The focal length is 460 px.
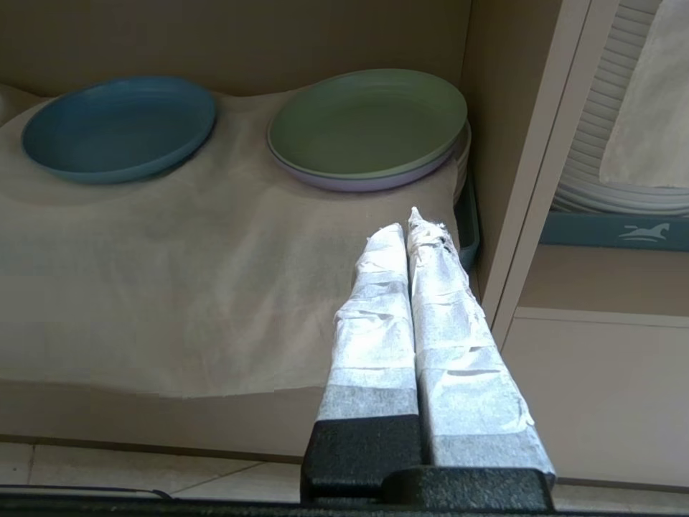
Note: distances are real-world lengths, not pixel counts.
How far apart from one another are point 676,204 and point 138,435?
77.1 centimetres

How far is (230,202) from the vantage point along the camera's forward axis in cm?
44.5

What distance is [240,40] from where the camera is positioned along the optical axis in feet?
2.036

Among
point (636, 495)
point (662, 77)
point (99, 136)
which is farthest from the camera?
point (636, 495)

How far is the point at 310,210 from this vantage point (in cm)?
41.7

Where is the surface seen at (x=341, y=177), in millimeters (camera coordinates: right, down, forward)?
(-2, -70, 399)

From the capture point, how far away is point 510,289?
0.409 m

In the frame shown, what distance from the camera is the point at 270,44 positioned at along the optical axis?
0.620 m

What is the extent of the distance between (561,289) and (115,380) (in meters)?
0.501

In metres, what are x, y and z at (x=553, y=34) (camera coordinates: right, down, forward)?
(0.124, -0.132, 0.263)

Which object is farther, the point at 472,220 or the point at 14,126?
the point at 14,126

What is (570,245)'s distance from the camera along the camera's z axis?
1.569 ft

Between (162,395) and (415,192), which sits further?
(162,395)

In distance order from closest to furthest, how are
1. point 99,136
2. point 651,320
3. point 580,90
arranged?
point 580,90, point 651,320, point 99,136

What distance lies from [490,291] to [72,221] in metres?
0.394

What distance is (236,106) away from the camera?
552 mm

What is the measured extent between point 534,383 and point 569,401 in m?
0.060

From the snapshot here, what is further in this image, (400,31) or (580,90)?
(400,31)

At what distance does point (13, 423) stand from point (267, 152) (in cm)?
61.8

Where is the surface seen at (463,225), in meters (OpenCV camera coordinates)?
(0.117, -0.032, 0.441)

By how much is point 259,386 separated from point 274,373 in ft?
0.105

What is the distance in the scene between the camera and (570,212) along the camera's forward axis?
466 millimetres

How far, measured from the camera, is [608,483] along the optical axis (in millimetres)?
662
